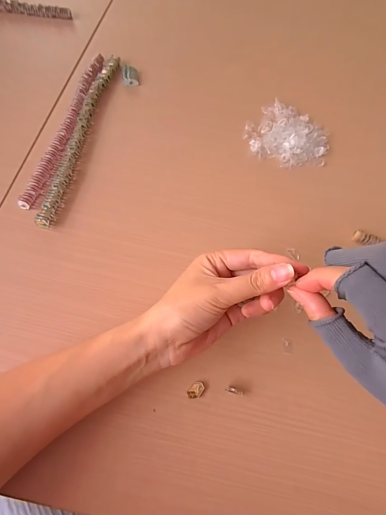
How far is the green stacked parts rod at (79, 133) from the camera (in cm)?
36.4
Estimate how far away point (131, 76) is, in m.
0.41
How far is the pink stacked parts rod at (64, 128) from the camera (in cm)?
36.7
